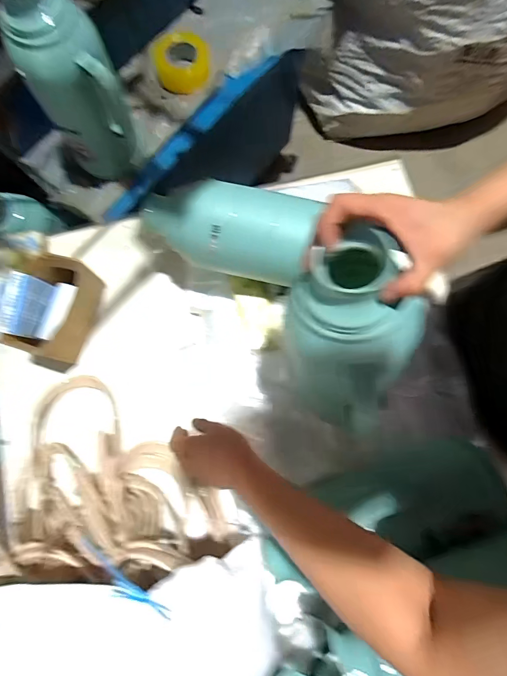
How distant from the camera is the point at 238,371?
64.2 cm

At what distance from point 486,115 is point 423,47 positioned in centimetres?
63.2

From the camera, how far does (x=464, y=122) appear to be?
1529 millimetres

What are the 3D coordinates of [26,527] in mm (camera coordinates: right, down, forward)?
(-396, 331, 591)

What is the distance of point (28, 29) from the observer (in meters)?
0.51

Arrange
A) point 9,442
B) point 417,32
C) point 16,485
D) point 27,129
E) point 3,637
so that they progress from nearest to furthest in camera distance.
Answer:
point 3,637 < point 16,485 < point 9,442 < point 27,129 < point 417,32

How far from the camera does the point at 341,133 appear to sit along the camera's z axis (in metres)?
1.50

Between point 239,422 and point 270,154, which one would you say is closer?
point 239,422

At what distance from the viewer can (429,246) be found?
0.962ft

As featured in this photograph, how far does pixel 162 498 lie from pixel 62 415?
0.866 ft

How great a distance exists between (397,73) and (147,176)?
1.01m

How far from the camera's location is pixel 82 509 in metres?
0.60

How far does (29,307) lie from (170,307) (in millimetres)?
258

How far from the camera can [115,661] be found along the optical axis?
1.478 ft

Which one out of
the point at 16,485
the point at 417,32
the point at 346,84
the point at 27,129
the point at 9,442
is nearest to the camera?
the point at 16,485

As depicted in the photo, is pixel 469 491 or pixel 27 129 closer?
pixel 469 491

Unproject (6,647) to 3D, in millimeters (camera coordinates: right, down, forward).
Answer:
(-317, 399, 436)

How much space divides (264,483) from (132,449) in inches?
14.97

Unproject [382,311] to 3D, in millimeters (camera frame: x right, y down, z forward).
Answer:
(119, -24, 321)

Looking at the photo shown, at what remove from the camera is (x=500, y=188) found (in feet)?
1.02

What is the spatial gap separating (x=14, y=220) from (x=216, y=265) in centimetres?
60.8

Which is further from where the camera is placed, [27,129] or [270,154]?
[270,154]

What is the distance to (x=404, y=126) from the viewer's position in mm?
1465
